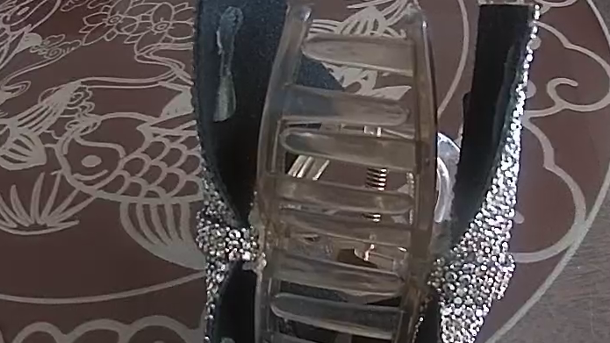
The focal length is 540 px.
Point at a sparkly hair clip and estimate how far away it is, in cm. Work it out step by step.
Position in the image: (354, 239)
Opposite edges: (197, 224), (510, 254)
Apparent size = sqrt((510 - 197)^2 + (254 - 224)^2) = 314 px
True size: about 5.2 cm
Distance from the camera = focal length * true size / apparent size = 540 * 5.2 / 314 = 8.9 cm
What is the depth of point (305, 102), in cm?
8.0
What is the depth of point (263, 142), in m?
0.08
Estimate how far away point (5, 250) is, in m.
0.13
